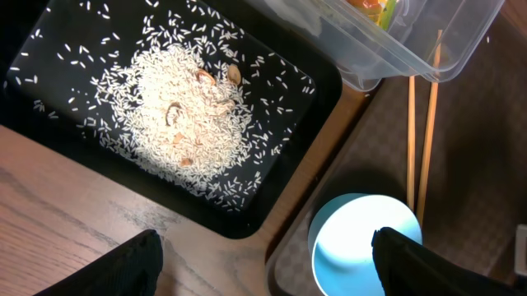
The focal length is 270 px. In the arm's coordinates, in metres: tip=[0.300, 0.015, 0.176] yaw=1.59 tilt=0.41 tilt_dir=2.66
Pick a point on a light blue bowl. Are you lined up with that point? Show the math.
Light blue bowl: pixel (356, 214)
Spot straight below the gripper: (227, 163)
Gap right in the image ≈ 0.140 m
Gap up in the image ≈ -0.060 m
Image right, in the arm's axes = (cos(yaw), sin(yaw)) = (cos(1.59), sin(1.59)) = (-0.019, 1.000)
Image up, in the arm's axes = (-sin(yaw), cos(yaw)) = (-1.000, -0.019)
Move = gap right × image right + gap up × image up = 0.140 × (-0.019, 1.000) + (-0.060) × (-1.000, -0.019) = (0.057, 0.141) m
New position = tip + move = (0.300, 0.015) + (0.057, 0.141) = (0.357, 0.156) m
Distance to move = √(0.057² + 0.141²) = 0.152 m
Lined up (within 0.02 m)? 0.152 ≥ 0.02, so no
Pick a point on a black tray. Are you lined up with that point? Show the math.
Black tray: pixel (53, 134)
Spot straight below the gripper: (227, 163)
Gap right in the image ≈ -0.154 m
Gap up in the image ≈ 0.030 m
Image right, in the arm's axes = (cos(yaw), sin(yaw)) = (cos(1.59), sin(1.59)) = (-0.019, 1.000)
Image up, in the arm's axes = (-sin(yaw), cos(yaw)) = (-1.000, -0.019)
Move = gap right × image right + gap up × image up = -0.154 × (-0.019, 1.000) + 0.030 × (-1.000, -0.019) = (-0.027, -0.155) m
New position = tip + move = (0.300, 0.015) + (-0.027, -0.155) = (0.273, -0.140) m
Distance to move = √((-0.027)² + (-0.155)²) = 0.157 m
Lined up (within 0.02 m)? 0.157 ≥ 0.02, so no
